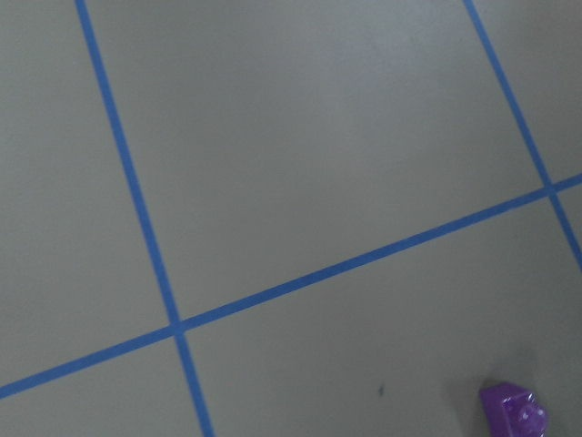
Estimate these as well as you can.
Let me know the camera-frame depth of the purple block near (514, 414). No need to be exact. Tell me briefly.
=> Approximately 36 cm.
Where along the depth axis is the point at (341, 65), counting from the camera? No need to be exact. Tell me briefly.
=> Depth: 45 cm.
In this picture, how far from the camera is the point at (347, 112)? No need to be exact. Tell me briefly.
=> It's 44 cm away.
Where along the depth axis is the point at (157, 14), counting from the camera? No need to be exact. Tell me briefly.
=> Looks like 44 cm.
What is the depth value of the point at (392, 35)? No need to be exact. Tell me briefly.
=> The depth is 46 cm.
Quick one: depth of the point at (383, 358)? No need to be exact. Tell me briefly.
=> Roughly 40 cm.
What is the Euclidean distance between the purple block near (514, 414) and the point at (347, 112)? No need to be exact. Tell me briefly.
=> approx 32 cm
